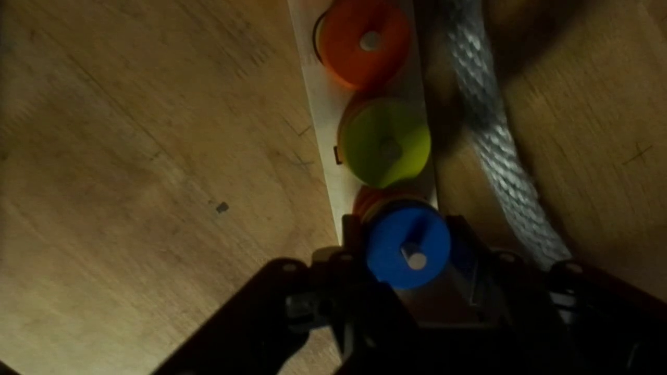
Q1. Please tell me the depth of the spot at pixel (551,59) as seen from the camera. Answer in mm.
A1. 190

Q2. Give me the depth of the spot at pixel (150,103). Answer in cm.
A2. 17.5

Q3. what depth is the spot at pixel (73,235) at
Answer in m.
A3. 0.189

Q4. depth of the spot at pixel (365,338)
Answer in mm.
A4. 86

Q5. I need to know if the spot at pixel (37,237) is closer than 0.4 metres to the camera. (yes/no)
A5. yes

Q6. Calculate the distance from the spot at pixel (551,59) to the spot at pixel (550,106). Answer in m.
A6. 0.023

